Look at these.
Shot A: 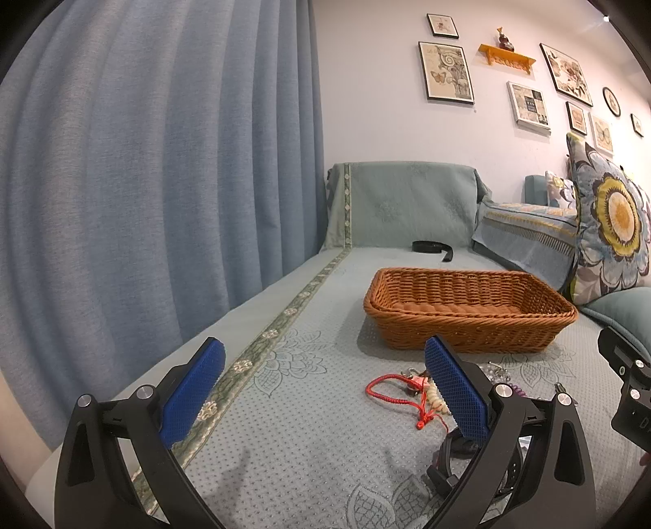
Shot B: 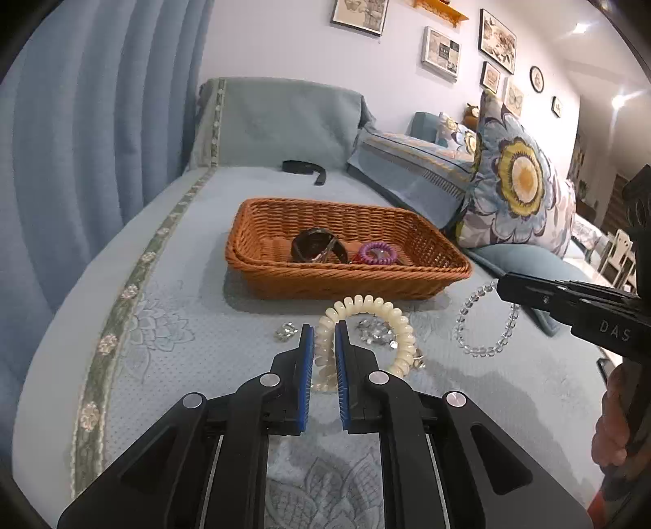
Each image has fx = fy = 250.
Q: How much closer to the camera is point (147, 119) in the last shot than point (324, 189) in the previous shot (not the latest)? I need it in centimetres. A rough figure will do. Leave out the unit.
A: 84
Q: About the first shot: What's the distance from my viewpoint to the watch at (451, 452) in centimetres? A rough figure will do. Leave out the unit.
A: 13
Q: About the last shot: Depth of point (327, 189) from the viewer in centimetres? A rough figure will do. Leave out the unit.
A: 74
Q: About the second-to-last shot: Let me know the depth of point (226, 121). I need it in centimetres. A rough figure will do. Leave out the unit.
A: 55
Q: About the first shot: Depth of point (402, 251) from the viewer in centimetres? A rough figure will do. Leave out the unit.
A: 103
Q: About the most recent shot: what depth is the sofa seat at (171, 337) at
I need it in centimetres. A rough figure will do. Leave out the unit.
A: 20
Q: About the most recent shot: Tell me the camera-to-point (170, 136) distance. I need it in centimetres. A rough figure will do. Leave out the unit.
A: 76
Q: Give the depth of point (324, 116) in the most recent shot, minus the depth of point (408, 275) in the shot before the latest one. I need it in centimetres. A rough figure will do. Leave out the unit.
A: 61
